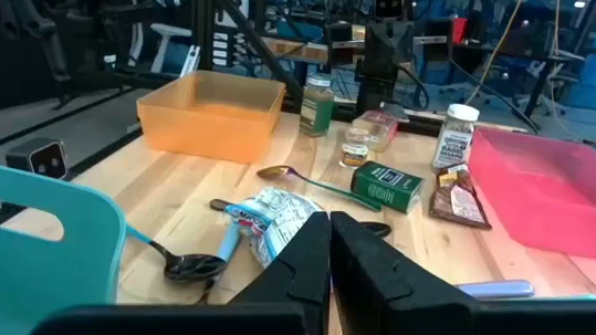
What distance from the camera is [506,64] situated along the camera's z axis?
13.392 ft

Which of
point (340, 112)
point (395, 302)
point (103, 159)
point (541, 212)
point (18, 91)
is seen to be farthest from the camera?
point (18, 91)

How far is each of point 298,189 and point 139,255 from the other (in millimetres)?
213

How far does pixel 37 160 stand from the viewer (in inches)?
14.83

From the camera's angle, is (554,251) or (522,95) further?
(522,95)

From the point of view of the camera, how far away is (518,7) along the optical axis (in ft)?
12.072

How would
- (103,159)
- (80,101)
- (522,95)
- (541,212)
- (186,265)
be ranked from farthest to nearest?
(522,95) > (80,101) > (103,159) > (541,212) > (186,265)

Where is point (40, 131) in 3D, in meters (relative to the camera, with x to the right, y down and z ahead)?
(-1.650, -0.233, 2.326)

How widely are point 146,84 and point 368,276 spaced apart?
0.868 meters

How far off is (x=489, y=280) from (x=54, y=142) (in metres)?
0.486

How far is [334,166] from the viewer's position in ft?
1.835

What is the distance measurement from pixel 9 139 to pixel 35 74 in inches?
29.63

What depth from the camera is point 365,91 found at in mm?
729

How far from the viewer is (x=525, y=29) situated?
3.845 meters

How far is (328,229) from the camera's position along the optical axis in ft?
0.310

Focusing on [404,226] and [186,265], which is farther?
[404,226]

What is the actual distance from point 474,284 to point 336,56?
39.5 centimetres

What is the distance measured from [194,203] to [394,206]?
247 millimetres

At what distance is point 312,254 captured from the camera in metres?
0.077

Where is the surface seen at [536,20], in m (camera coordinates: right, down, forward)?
(2.550, -1.568, 3.794)

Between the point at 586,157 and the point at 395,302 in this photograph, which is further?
the point at 586,157

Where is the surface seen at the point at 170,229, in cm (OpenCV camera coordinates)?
(-13.1, 6.4, 37.5)

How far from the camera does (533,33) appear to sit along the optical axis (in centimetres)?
384.5
